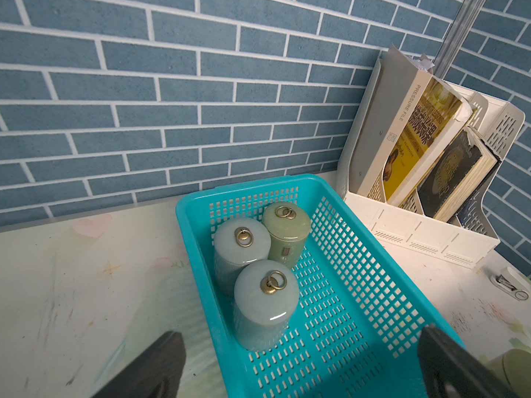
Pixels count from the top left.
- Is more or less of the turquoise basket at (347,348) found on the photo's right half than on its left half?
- more
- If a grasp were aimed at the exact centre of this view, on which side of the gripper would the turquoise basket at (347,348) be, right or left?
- right
